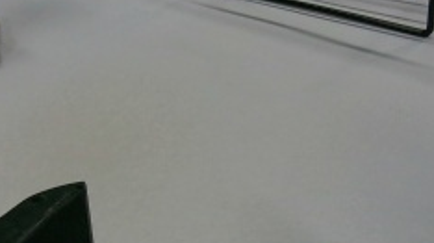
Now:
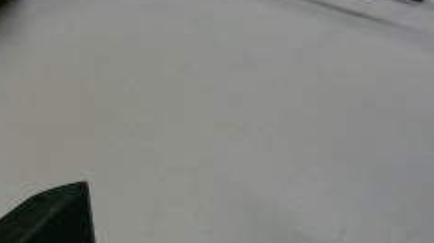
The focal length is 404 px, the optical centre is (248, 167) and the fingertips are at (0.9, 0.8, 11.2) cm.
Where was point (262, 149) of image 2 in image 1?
[277, 180]
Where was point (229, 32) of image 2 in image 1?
[243, 69]
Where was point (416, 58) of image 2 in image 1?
[423, 92]
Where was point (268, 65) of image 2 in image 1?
[281, 100]
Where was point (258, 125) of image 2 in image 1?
[273, 157]
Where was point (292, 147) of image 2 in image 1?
[306, 179]
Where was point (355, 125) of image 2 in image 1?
[366, 157]
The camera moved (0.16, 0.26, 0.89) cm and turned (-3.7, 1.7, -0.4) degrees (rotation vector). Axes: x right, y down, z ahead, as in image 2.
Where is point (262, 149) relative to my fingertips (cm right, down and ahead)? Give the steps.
In image 1: (277, 180)
Lens distortion: small
Corrected for the turn = (277, 180) rotated by (3.7, -1.7, 0.4) degrees = (265, 154)
Shift in y = 154 − 149 = 5 px, too small to triangulate
Depth by eye ≈ 18.9 cm
Right of the camera = (x − centre x) × depth / focal length = (262 − 248) × 18.9 / 404 = 0.7 cm
Down from the camera = (y − centre y) × depth / focal length = (149 − 167) × 18.9 / 404 = -0.8 cm
Offset = (right, down, depth) − fingertips = (0.7, -0.8, 18.9) − (0.9, 0.8, 11.2) = (-0.2, -1.6, 7.7) cm
Is that point where the fingertips would close? no
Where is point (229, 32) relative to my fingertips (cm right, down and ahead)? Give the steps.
In image 1: (243, 69)
Lens distortion: small
Corrected for the turn = (243, 69) rotated by (3.7, -1.7, 0.4) degrees = (232, 41)
Shift in y = 41 − 32 = 9 px, too small to triangulate
Depth by eye ≈ 25.4 cm
Right of the camera = (x − centre x) × depth / focal length = (229 − 248) × 25.4 / 404 = -1.2 cm
Down from the camera = (y − centre y) × depth / focal length = (32 − 167) × 25.4 / 404 = -8.5 cm
Offset = (right, down, depth) − fingertips = (-1.2, -8.5, 25.4) − (0.9, 0.8, 11.2) = (-2.1, -9.3, 14.2) cm
Is that point where the fingertips would close? no
